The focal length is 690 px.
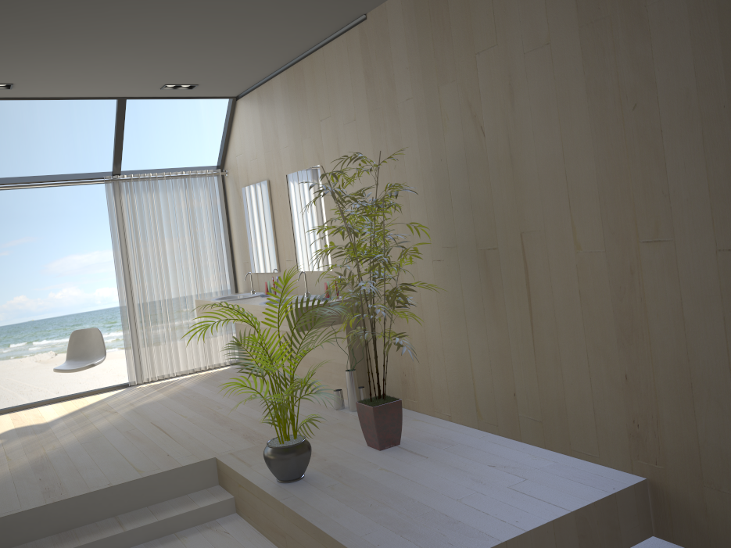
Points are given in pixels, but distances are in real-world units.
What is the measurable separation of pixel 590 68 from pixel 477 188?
100 cm

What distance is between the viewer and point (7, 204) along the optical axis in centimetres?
1551

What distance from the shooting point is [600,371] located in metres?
3.37

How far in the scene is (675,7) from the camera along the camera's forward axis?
275 centimetres

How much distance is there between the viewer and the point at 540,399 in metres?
3.76

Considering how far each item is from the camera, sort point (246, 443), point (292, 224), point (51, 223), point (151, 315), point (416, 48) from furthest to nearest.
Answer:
point (51, 223) > point (151, 315) > point (292, 224) > point (246, 443) > point (416, 48)

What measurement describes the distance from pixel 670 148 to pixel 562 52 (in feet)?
2.46

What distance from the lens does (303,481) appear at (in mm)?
3716

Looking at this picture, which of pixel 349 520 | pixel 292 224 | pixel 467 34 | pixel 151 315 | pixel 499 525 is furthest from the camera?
pixel 151 315

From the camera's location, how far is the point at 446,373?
4458mm

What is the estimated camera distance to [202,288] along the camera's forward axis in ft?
23.7

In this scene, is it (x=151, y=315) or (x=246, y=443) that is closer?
(x=246, y=443)

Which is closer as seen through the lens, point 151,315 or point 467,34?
point 467,34

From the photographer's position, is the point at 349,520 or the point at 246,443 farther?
the point at 246,443

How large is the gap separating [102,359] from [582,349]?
177 inches

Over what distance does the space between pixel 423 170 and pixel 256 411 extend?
91.0 inches

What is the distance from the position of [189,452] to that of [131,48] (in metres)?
2.81

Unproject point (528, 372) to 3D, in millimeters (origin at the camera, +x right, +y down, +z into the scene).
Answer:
(887, 532, 3801)

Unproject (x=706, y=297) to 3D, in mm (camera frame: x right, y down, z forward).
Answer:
(1390, 94, 2841)

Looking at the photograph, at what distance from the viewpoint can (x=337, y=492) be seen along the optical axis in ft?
11.5

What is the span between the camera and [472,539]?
2837 millimetres

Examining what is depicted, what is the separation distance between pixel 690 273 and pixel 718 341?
0.29 meters

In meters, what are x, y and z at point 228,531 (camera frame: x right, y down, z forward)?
(-0.75, 1.40, 3.85)
